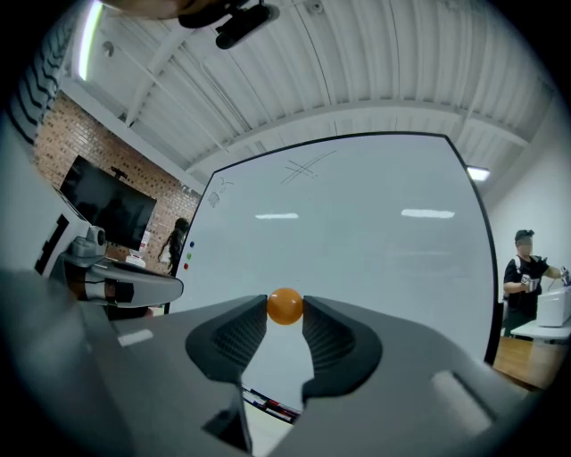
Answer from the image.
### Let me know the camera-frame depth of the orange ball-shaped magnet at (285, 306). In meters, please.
0.10 m

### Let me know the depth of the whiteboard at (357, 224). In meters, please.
0.32 m

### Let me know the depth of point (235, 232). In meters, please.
0.48 m

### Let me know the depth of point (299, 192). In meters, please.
0.43 m

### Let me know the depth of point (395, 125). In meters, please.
1.24 m

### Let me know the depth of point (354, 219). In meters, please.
0.32 m

